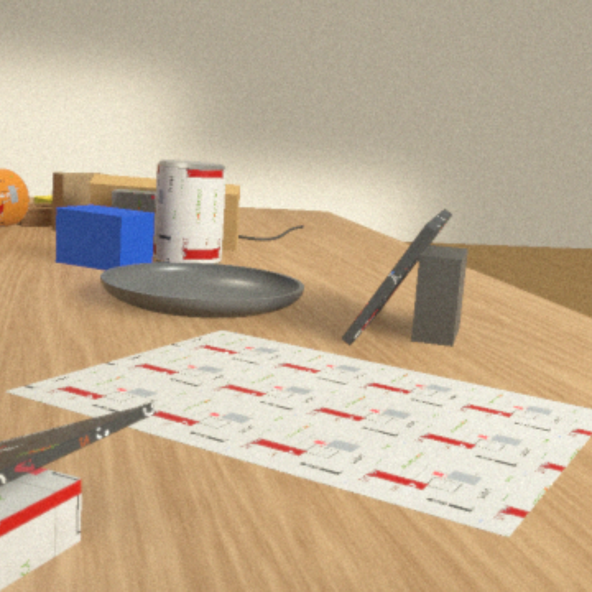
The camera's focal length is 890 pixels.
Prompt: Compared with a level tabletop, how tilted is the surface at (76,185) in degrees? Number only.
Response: 90

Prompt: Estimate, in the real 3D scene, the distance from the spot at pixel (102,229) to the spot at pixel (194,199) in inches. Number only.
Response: 4.0

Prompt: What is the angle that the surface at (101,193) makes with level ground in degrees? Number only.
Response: 72

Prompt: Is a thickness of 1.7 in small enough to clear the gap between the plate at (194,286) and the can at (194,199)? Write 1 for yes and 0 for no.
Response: 1

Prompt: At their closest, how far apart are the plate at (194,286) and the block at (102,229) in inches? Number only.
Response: 2.2

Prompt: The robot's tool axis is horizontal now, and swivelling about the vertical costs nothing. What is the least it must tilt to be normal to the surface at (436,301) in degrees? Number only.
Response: 0

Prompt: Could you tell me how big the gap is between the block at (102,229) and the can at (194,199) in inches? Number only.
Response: 0.6

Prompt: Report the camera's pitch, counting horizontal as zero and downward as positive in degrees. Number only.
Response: 11

